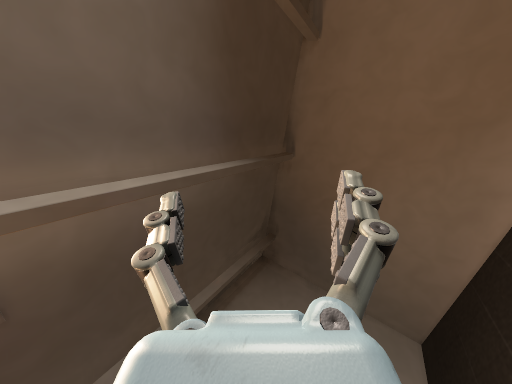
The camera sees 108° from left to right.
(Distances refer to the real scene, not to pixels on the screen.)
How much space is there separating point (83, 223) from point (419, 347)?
5402 millimetres

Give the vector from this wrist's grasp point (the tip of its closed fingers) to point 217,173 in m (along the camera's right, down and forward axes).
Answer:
(-0.433, -0.212, 1.949)

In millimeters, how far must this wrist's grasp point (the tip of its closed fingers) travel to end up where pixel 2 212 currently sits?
1464

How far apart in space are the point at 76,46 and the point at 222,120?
137.1 cm

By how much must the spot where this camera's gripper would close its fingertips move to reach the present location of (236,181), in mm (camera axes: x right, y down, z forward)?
(-315, -174, 2858)

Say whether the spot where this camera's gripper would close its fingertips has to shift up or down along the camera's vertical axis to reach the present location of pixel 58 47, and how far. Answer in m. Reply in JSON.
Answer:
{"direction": "up", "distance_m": 0.848}

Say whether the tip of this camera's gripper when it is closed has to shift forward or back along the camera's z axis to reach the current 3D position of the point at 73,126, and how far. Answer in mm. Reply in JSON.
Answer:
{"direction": "forward", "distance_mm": 1102}

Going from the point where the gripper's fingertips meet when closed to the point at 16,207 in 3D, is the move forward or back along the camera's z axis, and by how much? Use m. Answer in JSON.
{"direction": "forward", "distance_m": 0.820}

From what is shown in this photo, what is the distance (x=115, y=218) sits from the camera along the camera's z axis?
1.65 m

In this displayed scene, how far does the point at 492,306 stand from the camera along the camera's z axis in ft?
7.62

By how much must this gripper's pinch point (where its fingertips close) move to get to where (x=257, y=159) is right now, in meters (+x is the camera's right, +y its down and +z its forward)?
(0.021, -0.496, 2.676)

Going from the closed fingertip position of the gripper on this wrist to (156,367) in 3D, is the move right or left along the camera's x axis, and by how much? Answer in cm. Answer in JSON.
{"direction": "left", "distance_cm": 2.4}

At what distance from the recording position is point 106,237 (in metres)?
1.64

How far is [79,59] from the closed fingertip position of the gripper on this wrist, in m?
1.73

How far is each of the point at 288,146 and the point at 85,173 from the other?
10.848ft

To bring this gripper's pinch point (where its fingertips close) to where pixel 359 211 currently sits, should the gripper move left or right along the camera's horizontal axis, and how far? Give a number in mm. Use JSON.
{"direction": "right", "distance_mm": 49}

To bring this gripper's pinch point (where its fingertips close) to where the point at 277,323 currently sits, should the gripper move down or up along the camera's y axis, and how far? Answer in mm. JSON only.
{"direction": "down", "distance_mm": 33}

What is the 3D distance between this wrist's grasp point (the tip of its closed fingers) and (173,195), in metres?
0.06

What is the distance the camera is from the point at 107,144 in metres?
1.43

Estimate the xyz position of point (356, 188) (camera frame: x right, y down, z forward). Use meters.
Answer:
(0.059, -0.002, 0.110)
